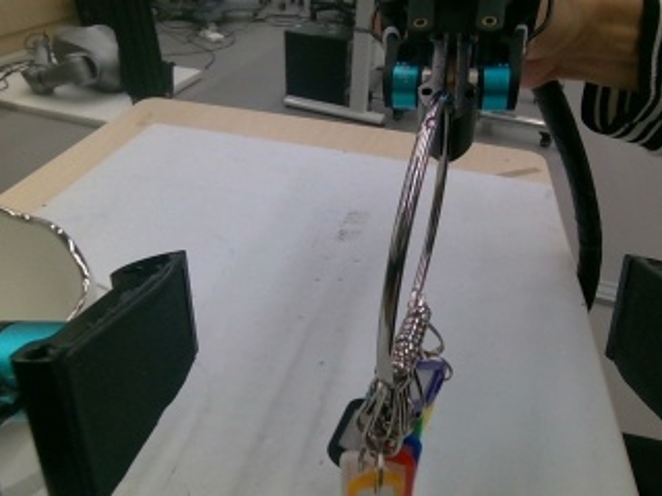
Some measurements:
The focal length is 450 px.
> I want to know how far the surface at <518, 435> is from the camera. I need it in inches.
Approximately 10.9 in
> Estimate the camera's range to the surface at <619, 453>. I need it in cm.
Approximately 26.9 cm
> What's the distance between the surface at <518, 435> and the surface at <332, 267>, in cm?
Approximately 19.5 cm
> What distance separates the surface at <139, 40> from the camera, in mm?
Approximately 1195 mm
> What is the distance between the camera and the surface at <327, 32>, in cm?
Approximately 206.1 cm
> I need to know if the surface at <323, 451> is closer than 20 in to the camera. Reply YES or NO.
YES
